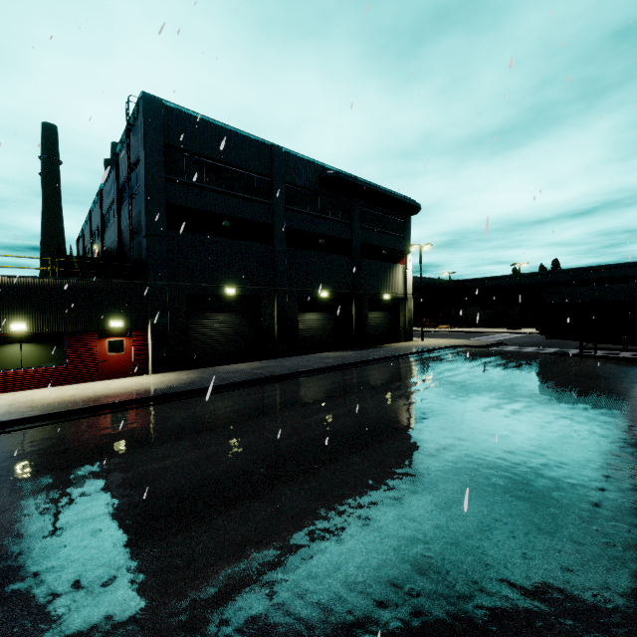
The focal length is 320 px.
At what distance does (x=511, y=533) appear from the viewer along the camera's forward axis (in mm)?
4500

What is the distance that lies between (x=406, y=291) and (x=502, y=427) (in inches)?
986

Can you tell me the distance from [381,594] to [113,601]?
3.01m

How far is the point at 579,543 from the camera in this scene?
4.27 meters

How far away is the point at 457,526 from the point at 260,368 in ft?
46.9

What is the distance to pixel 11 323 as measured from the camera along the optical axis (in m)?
13.5

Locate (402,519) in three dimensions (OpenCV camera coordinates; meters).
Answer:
(1.29, 3.08, 4.89)

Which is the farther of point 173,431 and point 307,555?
point 173,431

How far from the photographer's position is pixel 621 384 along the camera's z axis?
43.1 feet

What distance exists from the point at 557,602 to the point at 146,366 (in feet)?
58.6

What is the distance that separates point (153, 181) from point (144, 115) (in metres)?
3.39

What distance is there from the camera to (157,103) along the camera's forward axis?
1723 cm

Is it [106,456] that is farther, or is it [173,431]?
[173,431]

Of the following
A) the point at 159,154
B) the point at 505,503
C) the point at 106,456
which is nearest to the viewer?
the point at 505,503

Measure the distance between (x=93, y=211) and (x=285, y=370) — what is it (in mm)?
31393

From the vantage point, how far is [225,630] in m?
3.21

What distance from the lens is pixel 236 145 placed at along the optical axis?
2048cm

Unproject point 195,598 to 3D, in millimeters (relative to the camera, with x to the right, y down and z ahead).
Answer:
(-1385, 3158, 3590)

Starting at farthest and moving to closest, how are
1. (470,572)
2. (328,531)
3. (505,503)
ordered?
(505,503)
(328,531)
(470,572)

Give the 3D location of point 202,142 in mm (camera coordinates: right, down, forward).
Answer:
(-6934, -10506, 19047)

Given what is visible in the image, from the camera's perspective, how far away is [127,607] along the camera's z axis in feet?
11.5

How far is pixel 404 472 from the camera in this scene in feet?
20.8

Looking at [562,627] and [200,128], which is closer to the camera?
[562,627]
